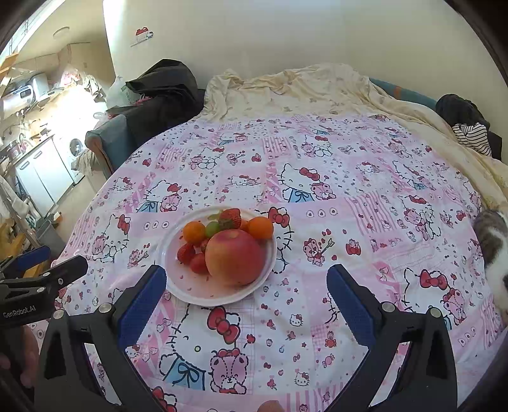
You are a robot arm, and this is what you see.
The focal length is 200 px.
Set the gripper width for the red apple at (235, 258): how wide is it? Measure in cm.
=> 8.1 centimeters
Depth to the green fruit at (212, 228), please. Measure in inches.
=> 12.0 inches
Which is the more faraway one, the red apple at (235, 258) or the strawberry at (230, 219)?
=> the strawberry
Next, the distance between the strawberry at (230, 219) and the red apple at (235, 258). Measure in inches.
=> 2.6 inches
